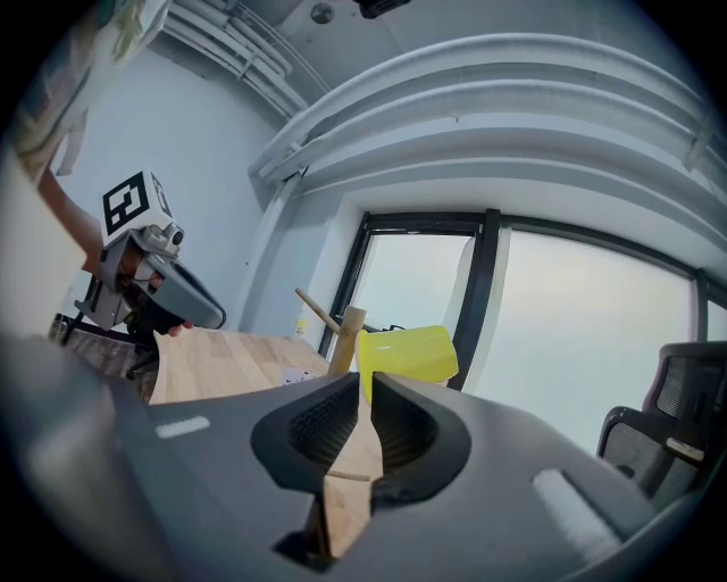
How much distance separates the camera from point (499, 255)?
77.5 centimetres

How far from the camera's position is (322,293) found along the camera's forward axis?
115.7 cm

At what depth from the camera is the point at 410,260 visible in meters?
1.110

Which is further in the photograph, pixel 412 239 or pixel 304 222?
pixel 304 222

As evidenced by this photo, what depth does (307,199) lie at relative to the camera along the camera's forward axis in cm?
150.4

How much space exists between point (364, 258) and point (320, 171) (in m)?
0.870

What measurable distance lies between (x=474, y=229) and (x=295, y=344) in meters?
1.214

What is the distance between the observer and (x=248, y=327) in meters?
1.474

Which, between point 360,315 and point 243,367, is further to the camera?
point 243,367

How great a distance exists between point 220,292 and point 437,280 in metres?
1.981

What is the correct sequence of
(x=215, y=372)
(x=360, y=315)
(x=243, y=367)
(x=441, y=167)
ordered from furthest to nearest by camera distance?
(x=441, y=167), (x=243, y=367), (x=215, y=372), (x=360, y=315)

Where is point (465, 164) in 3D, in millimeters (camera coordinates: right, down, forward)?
(509, -635, 686)

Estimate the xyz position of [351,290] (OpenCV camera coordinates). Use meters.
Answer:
(-0.103, 0.012, 1.277)

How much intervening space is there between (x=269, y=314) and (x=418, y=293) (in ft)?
3.794

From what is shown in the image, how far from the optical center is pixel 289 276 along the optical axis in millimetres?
1261

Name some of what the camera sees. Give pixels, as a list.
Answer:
- cup (408,352)

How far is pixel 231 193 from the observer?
4.416ft

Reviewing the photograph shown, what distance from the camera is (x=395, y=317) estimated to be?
1085 millimetres
